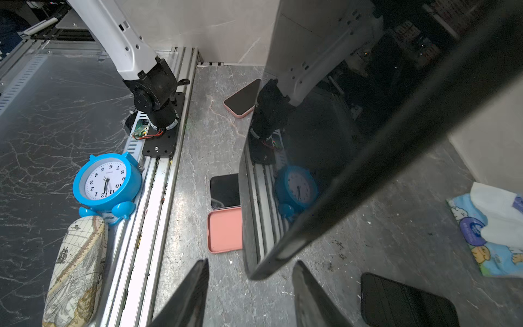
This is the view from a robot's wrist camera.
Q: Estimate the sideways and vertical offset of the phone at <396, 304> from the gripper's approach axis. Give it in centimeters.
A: 25 right; 25 down
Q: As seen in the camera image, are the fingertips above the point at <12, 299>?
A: yes
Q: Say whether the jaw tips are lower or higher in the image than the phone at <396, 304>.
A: higher
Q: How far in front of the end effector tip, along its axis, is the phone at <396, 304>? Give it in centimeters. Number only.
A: 11
